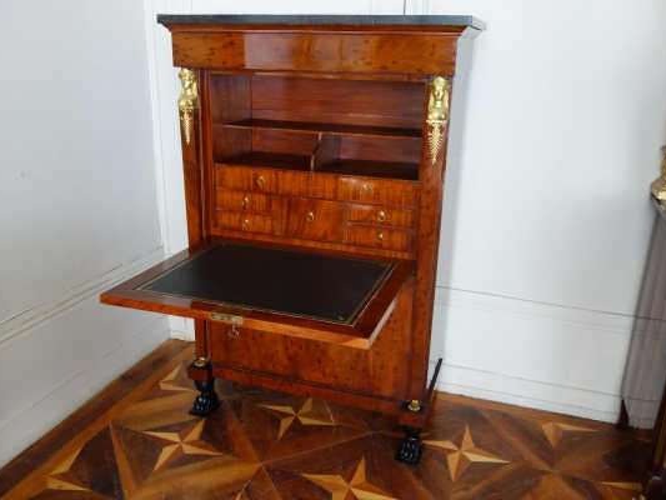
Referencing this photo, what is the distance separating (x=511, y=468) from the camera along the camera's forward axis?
88.7 inches

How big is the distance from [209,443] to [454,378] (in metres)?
1.15

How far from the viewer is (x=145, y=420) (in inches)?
97.7

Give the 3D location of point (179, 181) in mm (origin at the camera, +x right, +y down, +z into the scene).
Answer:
(-762, -338, 2923)

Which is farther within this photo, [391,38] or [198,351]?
[198,351]

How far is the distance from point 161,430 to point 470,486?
1236 mm

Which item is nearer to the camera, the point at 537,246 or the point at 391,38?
the point at 391,38

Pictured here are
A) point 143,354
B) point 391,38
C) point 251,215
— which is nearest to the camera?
point 391,38

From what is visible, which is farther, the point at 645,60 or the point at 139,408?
the point at 139,408

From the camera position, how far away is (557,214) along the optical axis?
2.42m

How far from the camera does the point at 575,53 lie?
7.30ft

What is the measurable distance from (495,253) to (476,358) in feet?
1.67

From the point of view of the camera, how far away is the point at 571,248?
2439 millimetres

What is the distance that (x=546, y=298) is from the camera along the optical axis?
2.53 m

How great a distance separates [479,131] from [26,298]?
191 centimetres

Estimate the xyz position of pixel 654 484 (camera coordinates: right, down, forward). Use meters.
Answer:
(1.02, 0.75, 1.89)

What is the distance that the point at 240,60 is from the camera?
2.05m

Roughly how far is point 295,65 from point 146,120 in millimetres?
1128

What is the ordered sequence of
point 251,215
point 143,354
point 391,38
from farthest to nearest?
point 143,354
point 251,215
point 391,38

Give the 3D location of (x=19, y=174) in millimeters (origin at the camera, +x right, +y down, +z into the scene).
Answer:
(-1157, -279, 2169)

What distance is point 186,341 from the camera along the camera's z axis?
3194 millimetres

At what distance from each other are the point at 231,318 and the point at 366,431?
1.09 meters

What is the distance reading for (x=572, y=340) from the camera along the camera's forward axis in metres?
2.55
